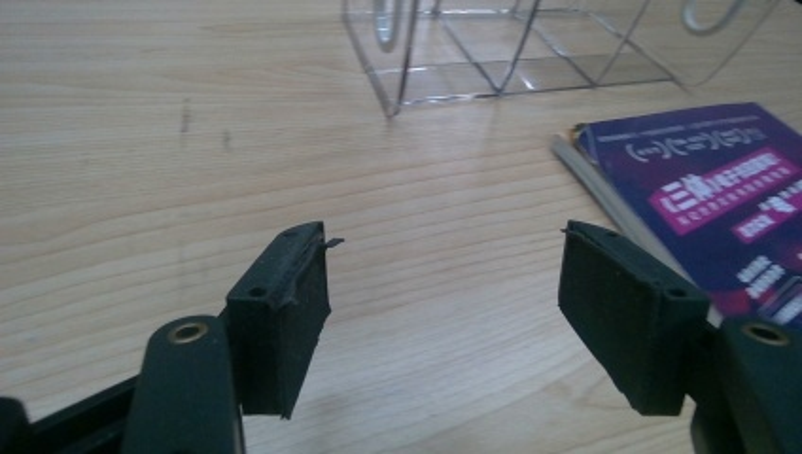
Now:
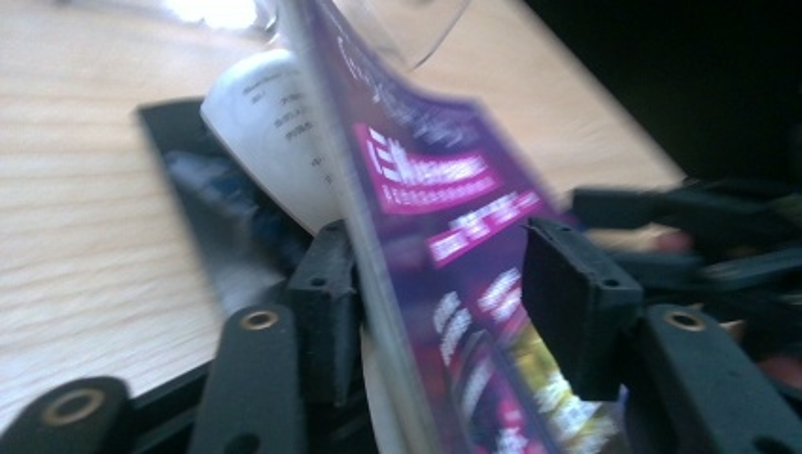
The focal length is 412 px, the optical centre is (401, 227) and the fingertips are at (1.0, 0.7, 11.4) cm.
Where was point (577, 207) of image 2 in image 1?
out of view
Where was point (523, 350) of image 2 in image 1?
out of view
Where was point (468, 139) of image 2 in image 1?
[755, 139]
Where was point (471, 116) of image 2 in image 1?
[754, 117]
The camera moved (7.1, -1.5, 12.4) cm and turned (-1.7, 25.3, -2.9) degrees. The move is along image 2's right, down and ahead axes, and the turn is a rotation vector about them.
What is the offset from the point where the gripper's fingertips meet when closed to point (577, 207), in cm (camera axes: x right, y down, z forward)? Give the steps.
Match in image 1: out of view, so can't triangulate
Estimated depth ≈ 22.3 cm
Right of the camera = (x - centre x) × depth / focal length = (577 - 401) × 22.3 / 412 = 9.5 cm
Down from the camera = (y - centre y) × depth / focal length = (207 - 227) × 22.3 / 412 = -1.1 cm
From the fingertips = (right, down, depth) - fingertips = (9.5, -1.1, 22.3) - (1.0, 0.7, 11.4) = (8.5, -1.8, 10.9) cm
Between the fingers? no
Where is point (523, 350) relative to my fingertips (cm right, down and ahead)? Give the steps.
Match in image 1: out of view, so can't triangulate
Estimated depth ≈ 14.4 cm
Right of the camera = (x - centre x) × depth / focal length = (523 - 401) × 14.4 / 412 = 4.3 cm
Down from the camera = (y - centre y) × depth / focal length = (350 - 227) × 14.4 / 412 = 4.3 cm
From the fingertips = (right, down, depth) - fingertips = (4.3, 4.3, 14.4) - (1.0, 0.7, 11.4) = (3.3, 3.6, 3.0) cm
Between the fingers? no
